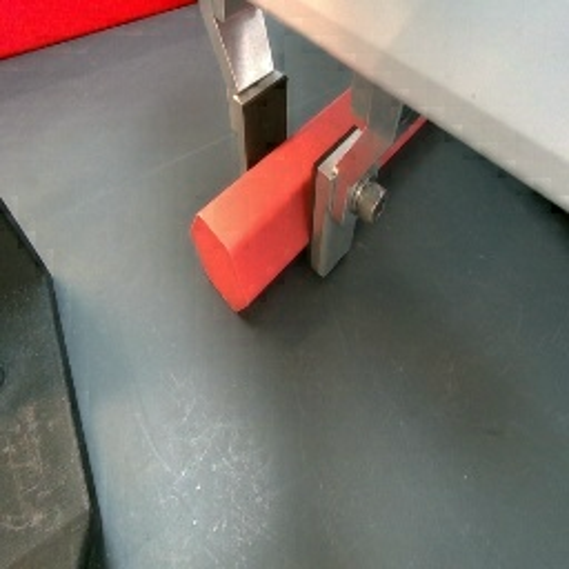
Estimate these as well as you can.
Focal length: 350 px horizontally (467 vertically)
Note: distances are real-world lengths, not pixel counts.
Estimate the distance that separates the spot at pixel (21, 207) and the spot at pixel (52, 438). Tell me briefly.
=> ~9.0 cm
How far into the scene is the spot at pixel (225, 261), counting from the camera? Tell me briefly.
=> Close to 12.1 cm.
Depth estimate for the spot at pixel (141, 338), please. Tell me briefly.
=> I'd estimate 12.8 cm.
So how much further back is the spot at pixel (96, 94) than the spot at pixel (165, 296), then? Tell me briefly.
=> Something like 5.4 cm.
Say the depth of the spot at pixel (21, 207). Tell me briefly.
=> 15.4 cm or so.
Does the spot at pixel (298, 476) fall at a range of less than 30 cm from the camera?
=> Yes.
